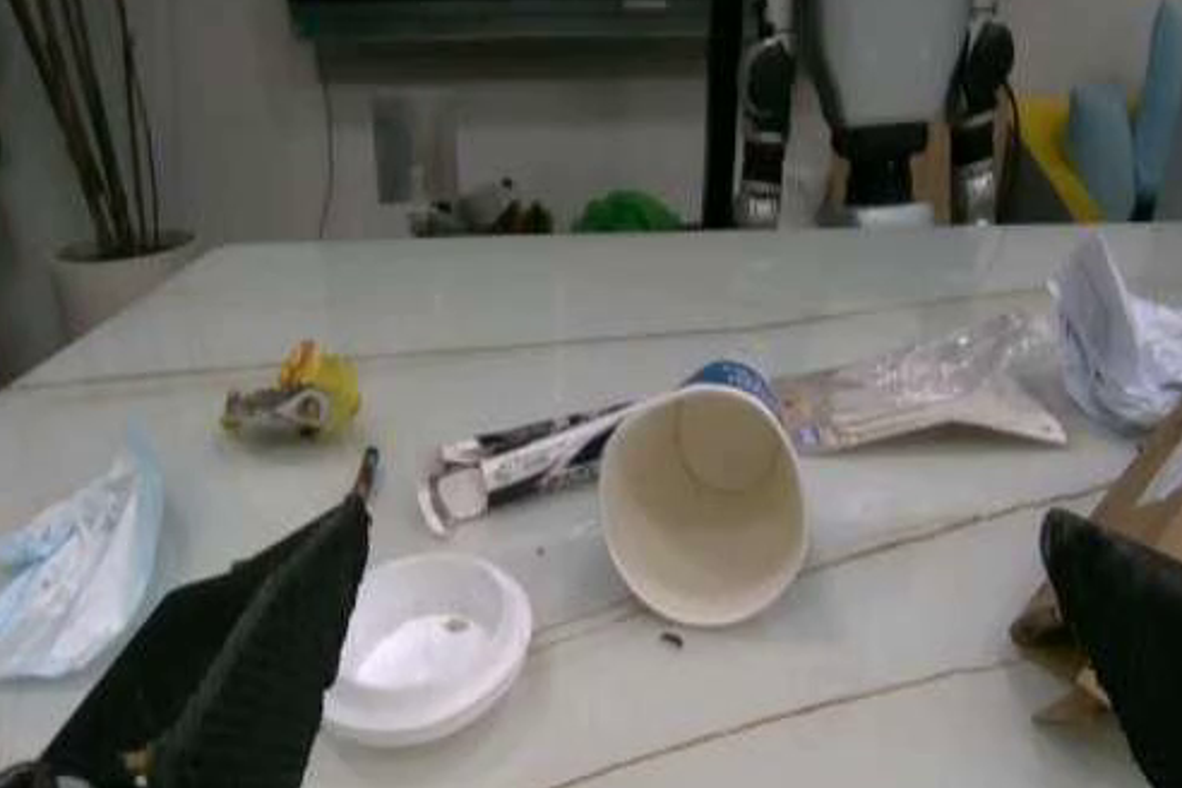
width across the paper cup: 86 millimetres.
estimated 3D distance, the paper cup located at 705,520 to the white lid located at 438,640: 125 millimetres.
